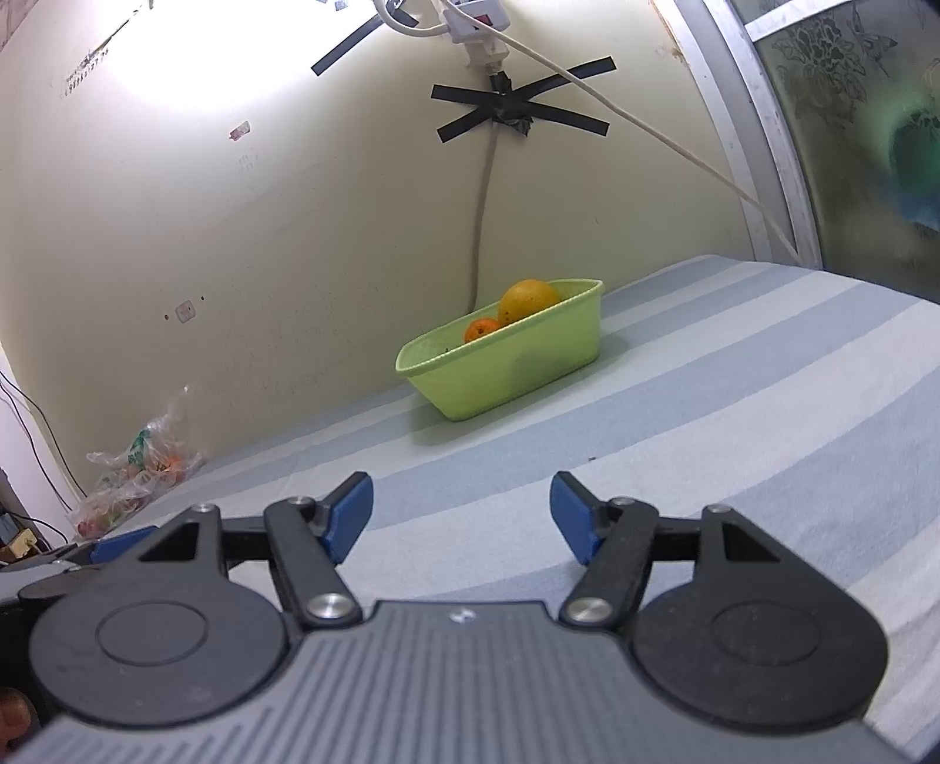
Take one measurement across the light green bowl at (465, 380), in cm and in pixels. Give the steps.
Real span ≈ 14.1 cm
Edge pixels: (417, 388), (599, 308)
Span in pixels = √((599 − 417)² + (388 − 308)²) = 199 px
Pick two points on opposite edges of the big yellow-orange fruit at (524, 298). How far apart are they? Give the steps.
Real span ≈ 5.4 cm
Edge pixels: (498, 309), (552, 287)
Span in pixels = √((552 − 498)² + (309 − 287)²) = 58 px
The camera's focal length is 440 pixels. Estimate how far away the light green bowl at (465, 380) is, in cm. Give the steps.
Distance = focal length × real span ÷ span in pixels = 440 × 14.1 ÷ 199 = 31.2 cm
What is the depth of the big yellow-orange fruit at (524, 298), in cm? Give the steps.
Distance = focal length × real span ÷ span in pixels = 440 × 5.4 ÷ 58 = 41.0 cm
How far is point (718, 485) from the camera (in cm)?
14.7
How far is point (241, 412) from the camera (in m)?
0.558
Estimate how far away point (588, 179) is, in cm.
44.7
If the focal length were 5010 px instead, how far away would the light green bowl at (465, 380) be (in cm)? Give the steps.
Distance = focal length × real span ÷ span in pixels = 5010 × 14.1 ÷ 199 = 355.0 cm
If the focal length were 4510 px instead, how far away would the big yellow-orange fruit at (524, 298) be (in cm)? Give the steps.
Distance = focal length × real span ÷ span in pixels = 4510 × 5.4 ÷ 58 = 419.9 cm
